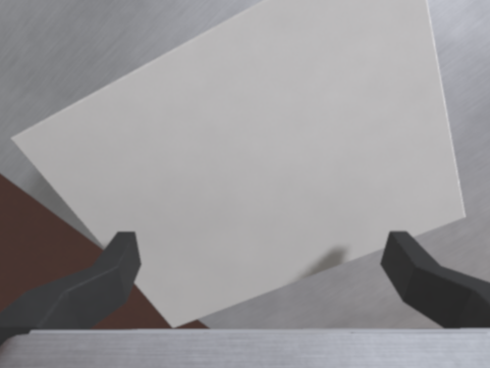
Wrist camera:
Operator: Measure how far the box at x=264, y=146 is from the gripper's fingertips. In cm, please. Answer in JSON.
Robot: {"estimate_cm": 4.0}
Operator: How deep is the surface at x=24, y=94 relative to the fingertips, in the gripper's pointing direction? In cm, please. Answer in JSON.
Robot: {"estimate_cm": 9.9}
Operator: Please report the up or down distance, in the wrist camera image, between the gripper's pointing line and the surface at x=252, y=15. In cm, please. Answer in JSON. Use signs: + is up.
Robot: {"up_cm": 8.2}
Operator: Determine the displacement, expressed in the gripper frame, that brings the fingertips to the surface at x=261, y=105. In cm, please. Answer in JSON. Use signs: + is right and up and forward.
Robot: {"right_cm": -0.1, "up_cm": 5.3, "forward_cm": 1.4}
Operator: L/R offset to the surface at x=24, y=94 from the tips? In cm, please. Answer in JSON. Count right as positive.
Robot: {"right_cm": -14.3}
